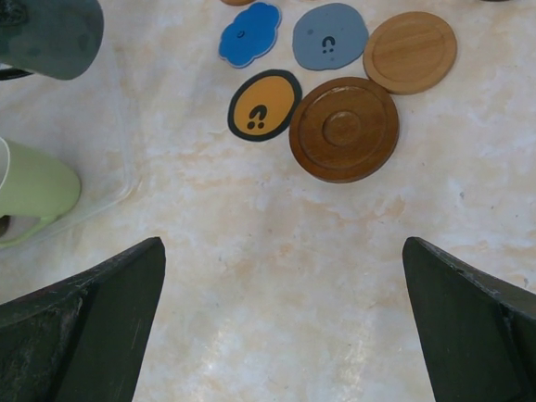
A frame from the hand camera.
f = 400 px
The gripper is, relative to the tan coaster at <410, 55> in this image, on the left.
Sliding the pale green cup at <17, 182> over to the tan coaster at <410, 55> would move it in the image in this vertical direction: up.
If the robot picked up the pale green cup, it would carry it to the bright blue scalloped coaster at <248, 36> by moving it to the right in the frame.
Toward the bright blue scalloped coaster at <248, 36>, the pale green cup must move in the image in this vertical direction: up.
